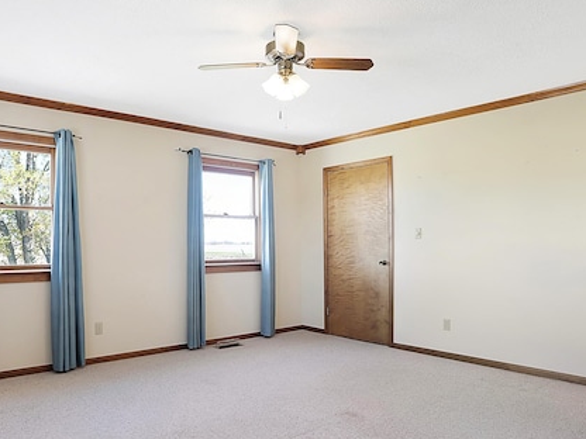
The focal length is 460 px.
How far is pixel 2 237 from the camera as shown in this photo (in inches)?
157

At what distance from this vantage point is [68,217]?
410 centimetres

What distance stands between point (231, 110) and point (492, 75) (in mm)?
2295

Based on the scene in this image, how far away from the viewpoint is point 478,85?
389 centimetres

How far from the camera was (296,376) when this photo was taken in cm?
395

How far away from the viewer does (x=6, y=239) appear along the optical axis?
4.00 metres

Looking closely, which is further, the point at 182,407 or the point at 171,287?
the point at 171,287

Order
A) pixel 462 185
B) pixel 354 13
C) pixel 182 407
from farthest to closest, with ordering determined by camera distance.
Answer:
1. pixel 462 185
2. pixel 182 407
3. pixel 354 13

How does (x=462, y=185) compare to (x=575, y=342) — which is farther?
(x=462, y=185)

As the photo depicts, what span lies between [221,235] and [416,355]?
257cm

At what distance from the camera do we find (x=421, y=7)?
2613 millimetres

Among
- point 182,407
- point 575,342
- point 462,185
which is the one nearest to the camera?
point 182,407

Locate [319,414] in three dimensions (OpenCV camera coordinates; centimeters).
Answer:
(18, 133, 305)

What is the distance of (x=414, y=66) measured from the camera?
11.4ft

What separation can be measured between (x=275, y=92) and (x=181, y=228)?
248 centimetres

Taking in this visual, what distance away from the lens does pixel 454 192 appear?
4686 millimetres

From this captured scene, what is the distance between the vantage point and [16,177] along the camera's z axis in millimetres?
4087

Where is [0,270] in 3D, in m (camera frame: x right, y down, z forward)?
(-2.55, 0.45, 3.89)

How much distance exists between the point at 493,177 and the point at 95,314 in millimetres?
4042

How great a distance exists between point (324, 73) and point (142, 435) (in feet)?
9.21

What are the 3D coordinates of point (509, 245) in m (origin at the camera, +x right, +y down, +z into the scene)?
(1.99, 0.25, 4.26)

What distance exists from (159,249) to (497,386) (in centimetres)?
344

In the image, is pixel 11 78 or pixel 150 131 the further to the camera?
pixel 150 131
